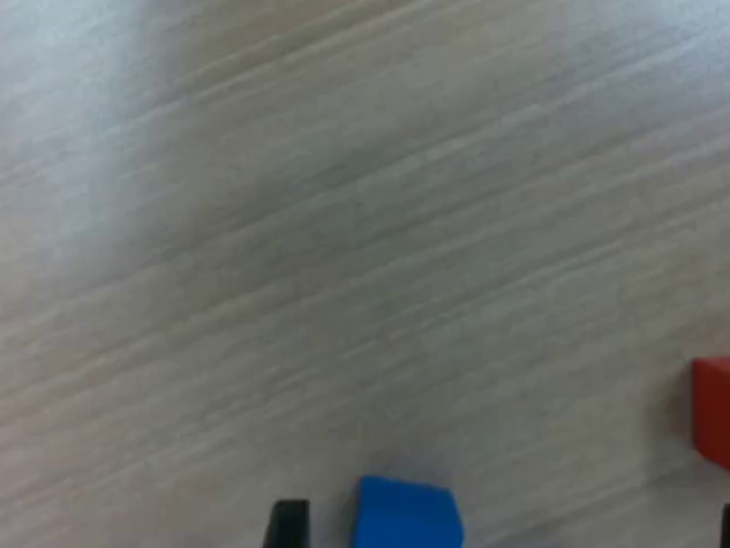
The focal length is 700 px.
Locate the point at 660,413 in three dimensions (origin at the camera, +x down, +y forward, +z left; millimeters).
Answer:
(38, 194, -80)

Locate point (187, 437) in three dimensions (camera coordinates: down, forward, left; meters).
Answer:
(0.045, 0.193, 0.048)

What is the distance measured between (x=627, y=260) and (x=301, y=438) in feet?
0.33

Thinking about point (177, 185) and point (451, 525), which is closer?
point (451, 525)

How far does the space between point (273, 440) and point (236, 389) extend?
1.7 cm

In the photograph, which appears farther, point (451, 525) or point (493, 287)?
point (493, 287)

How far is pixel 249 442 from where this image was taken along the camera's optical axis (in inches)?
7.61

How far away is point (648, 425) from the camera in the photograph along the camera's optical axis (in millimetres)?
194

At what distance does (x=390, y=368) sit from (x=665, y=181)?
8.9cm

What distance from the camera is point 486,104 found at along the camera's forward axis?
18.9cm

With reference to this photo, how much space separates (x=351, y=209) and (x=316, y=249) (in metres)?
0.01

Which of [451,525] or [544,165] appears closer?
[451,525]

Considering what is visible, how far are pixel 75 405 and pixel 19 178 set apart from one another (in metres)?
0.06

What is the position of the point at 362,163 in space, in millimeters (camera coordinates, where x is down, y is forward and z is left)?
(-30, 190, 1)

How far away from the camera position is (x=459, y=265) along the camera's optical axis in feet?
0.63

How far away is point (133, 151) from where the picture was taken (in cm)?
18.9

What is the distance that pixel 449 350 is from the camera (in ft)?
0.63

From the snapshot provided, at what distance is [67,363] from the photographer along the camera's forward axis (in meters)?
0.19

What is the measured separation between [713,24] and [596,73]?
3.3 centimetres

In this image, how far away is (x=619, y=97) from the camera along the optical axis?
0.19 meters

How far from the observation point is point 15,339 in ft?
0.63
